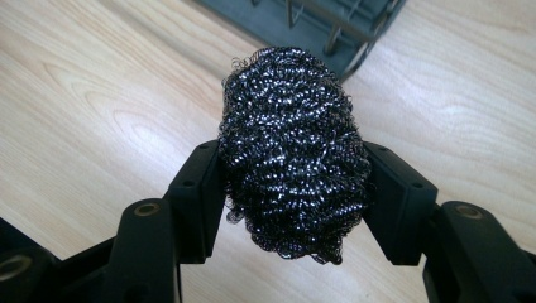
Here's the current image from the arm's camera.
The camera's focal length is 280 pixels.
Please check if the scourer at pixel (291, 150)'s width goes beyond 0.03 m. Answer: yes
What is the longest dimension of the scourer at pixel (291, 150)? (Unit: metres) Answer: about 0.058 m
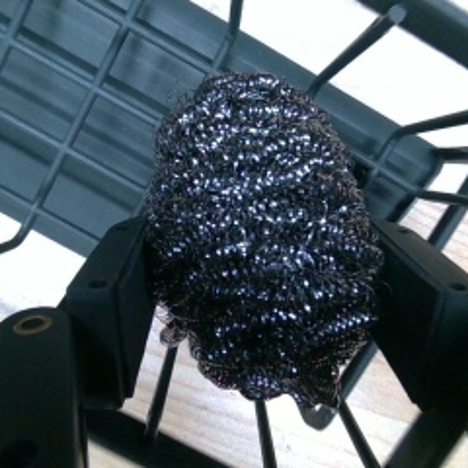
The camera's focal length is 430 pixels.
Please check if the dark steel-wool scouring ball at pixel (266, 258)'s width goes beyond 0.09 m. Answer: no
